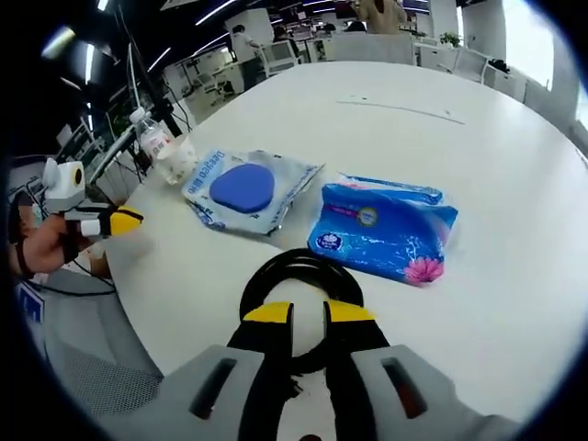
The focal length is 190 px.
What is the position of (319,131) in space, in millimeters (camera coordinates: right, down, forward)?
(29, -147, 318)

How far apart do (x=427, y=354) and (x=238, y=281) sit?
19.1cm

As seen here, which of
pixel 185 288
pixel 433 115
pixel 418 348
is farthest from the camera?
pixel 433 115

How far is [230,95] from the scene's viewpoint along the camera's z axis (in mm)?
3598

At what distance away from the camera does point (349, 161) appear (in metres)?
0.253

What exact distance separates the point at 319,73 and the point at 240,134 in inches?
18.78

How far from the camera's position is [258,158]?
281mm

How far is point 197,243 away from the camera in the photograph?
228 millimetres

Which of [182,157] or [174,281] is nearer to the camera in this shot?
[174,281]

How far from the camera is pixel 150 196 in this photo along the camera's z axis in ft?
1.148

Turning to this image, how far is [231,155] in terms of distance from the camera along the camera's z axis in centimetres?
30.5

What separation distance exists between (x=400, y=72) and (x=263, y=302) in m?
0.821

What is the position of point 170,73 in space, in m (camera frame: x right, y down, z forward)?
(-3.348, -3.599, 3.059)

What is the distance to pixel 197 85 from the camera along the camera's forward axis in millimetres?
3462

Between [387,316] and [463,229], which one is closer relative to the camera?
[387,316]

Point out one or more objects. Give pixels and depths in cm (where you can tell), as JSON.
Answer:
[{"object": "bag", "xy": [243, 188], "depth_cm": 25.0}, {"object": "cable coil", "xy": [299, 276]}, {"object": "tissue pack", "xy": [381, 237], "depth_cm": 17.1}]

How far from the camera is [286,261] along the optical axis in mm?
180

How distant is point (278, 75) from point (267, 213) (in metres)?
0.850
